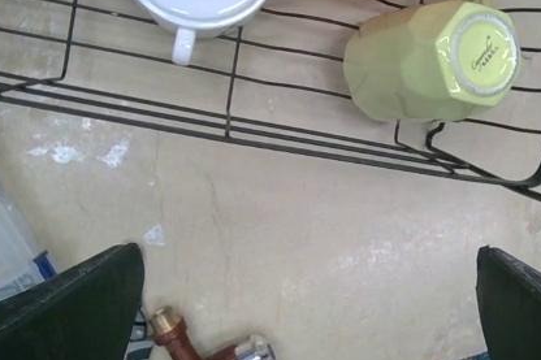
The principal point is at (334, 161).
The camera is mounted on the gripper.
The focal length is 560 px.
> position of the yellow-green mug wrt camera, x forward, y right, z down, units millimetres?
(327, 53, -61)
